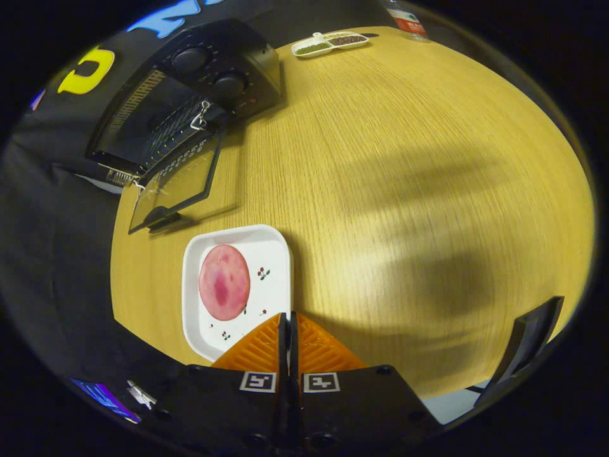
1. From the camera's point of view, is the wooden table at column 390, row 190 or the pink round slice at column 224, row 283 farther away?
the pink round slice
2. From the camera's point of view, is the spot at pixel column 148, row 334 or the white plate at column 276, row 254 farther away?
the spot at pixel column 148, row 334
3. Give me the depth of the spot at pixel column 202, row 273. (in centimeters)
19.0 centimeters
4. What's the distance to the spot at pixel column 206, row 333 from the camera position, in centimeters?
17.4 centimeters
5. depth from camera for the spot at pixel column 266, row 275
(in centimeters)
16.5 centimeters
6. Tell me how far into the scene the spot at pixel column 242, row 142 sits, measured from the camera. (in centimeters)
22.8 centimeters
